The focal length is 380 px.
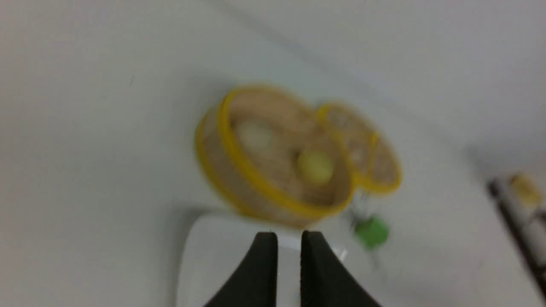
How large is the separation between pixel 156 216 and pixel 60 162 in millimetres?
99

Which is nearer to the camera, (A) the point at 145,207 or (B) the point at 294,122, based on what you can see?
(A) the point at 145,207

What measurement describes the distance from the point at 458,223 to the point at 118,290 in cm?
73.3

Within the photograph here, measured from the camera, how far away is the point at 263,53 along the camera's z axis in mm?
720

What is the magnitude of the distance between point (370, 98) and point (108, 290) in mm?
740

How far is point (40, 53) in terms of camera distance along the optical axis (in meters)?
0.41

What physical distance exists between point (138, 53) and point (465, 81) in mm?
772

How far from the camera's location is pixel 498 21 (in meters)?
0.80

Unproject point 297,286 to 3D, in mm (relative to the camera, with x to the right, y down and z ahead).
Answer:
(25, 145, 435)

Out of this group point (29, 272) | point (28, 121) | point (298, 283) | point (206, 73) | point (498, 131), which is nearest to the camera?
point (29, 272)

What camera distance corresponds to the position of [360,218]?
0.60 m

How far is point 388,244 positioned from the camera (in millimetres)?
614

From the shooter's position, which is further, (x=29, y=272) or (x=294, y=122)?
(x=294, y=122)

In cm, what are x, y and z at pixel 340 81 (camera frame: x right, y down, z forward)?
(14.6, -17.4, 86.5)

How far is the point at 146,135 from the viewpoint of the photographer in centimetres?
43.3

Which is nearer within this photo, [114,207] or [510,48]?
[114,207]

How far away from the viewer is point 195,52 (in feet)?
1.93

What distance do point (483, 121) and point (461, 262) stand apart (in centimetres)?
47.8

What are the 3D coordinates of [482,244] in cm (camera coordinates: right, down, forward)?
(45.6, 19.0, 85.2)

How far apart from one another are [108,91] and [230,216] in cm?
19.8

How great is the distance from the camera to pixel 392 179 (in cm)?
70.5

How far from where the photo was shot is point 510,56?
869 mm

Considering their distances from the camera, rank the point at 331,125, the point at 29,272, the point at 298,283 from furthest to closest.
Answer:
1. the point at 331,125
2. the point at 298,283
3. the point at 29,272
